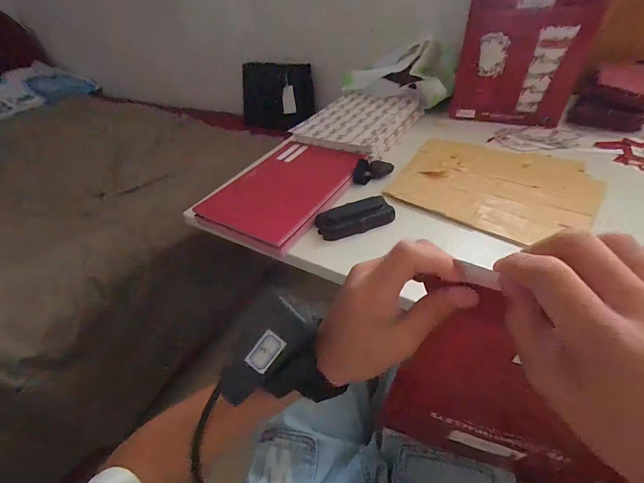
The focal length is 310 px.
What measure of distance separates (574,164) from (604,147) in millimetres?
106

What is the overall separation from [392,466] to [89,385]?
607 millimetres

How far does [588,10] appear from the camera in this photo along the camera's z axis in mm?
491

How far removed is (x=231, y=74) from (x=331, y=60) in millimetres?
362

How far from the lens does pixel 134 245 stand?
2.401 ft

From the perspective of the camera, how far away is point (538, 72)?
561 millimetres

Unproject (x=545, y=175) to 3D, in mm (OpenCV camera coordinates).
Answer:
(342, -102, 469)

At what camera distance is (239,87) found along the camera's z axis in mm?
1102

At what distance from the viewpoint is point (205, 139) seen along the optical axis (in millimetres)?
841

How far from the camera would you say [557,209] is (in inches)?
15.98

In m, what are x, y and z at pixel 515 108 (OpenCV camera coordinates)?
(0.382, -0.262, 0.605)

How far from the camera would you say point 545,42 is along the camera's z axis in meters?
0.53

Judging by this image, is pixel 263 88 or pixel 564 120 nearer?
pixel 564 120

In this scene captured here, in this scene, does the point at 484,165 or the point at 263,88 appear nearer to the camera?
the point at 484,165

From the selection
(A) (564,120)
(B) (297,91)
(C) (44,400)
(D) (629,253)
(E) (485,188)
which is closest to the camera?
(D) (629,253)

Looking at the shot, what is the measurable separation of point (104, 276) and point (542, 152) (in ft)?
2.85

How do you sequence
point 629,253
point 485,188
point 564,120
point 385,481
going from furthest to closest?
point 564,120 > point 485,188 > point 385,481 > point 629,253

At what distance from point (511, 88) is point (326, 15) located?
28.82 inches

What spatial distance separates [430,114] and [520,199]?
0.35 metres

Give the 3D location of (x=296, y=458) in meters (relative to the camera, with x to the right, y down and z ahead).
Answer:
(-0.028, 0.237, 0.335)

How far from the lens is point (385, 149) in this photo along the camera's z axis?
59.5 centimetres

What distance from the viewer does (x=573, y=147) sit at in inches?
21.05

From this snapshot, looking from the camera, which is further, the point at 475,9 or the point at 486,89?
the point at 486,89
